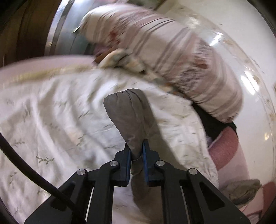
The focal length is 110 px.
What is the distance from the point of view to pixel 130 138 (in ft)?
0.372

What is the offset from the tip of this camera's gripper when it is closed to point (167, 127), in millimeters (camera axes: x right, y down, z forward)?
(85, 0, 159)

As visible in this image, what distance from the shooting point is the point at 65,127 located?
0.134 m

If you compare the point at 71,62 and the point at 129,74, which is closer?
the point at 71,62

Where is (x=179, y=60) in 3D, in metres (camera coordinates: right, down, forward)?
(0.131, -0.170, 0.279)

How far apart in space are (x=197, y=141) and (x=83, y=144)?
367 mm

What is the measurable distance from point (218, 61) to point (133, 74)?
0.343 meters

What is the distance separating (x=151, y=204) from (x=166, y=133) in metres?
0.195

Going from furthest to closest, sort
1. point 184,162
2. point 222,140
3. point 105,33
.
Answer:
point 222,140
point 105,33
point 184,162

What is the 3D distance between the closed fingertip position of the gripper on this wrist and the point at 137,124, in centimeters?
2.6

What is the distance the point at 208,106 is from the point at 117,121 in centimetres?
36.7

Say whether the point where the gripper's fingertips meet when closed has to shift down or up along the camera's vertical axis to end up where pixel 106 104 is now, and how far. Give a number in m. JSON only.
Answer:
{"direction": "up", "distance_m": 0.048}

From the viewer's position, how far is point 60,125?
0.129 metres

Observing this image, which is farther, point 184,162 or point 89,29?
point 89,29

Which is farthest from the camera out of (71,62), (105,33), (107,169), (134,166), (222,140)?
(222,140)

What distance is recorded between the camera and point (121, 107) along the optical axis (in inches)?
4.94

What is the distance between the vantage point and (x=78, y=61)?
0.740 ft

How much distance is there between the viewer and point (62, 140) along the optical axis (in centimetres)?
12.1

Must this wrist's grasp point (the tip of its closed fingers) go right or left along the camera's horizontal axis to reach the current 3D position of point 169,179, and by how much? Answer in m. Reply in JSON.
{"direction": "right", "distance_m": 0.021}

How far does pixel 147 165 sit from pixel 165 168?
0.014 meters

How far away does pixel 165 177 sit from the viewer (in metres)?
0.060

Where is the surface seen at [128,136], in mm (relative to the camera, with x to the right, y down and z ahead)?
(-9, 24, 114)

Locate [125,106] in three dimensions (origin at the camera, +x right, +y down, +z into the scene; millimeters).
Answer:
(-15, -10, 127)

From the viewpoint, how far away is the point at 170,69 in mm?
308

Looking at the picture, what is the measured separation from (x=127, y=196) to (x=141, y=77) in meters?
0.319

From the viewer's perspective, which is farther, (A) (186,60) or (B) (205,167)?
(B) (205,167)

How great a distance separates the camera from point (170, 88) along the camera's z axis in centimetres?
34.0
